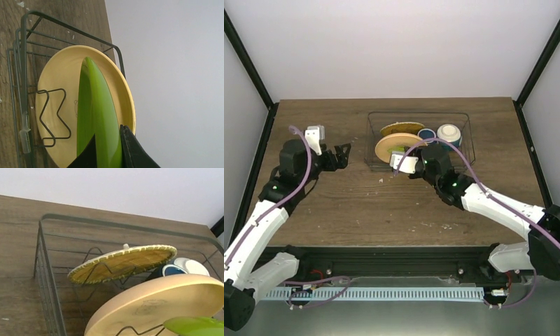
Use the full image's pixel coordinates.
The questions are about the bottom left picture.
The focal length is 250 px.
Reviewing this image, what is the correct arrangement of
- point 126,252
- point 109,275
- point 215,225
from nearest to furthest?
point 126,252 → point 109,275 → point 215,225

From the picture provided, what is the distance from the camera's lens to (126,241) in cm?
63.9

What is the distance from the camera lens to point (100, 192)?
0.642 meters

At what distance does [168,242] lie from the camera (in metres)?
0.728

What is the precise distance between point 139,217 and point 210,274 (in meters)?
0.246

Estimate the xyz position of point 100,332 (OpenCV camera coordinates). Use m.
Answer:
(-0.016, 0.109, 0.335)

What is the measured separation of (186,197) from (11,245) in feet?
1.731

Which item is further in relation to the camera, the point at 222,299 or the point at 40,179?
the point at 40,179

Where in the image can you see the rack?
(47,280)

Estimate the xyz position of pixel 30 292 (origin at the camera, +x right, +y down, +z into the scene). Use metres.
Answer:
(-0.135, 0.068, 0.405)

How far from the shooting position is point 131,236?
2.174 ft

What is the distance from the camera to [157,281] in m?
0.277

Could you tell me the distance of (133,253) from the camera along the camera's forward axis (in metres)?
0.351

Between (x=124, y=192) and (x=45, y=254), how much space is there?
0.393m

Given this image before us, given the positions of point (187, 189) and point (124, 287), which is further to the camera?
point (187, 189)

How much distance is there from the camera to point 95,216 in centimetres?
65.0

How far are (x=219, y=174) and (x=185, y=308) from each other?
1.649 feet

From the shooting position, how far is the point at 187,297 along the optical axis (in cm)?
35.7
